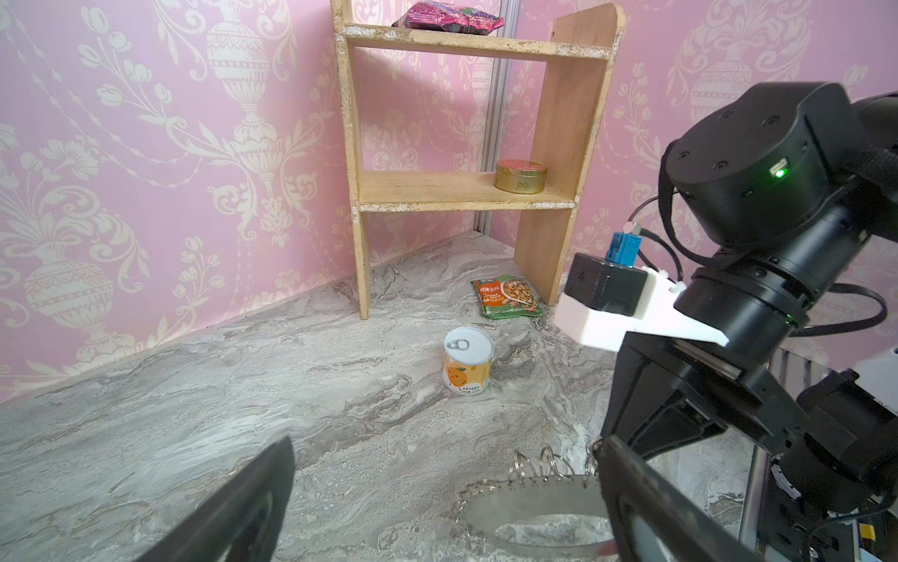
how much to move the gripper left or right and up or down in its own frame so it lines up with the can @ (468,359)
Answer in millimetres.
37 mm to the right, 211 mm down
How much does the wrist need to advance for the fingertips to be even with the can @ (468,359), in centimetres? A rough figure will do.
29 cm
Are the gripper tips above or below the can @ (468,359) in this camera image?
below
